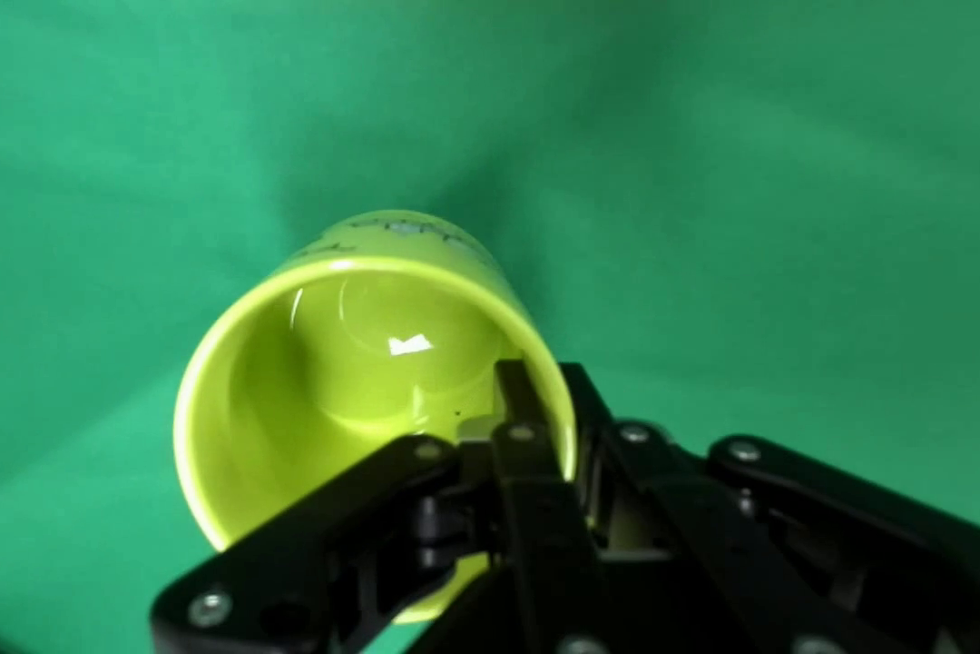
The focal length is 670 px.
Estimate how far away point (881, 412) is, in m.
0.290
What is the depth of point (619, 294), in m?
0.273
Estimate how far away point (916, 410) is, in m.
0.289
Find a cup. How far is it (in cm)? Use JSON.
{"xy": [345, 360], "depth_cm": 22.7}
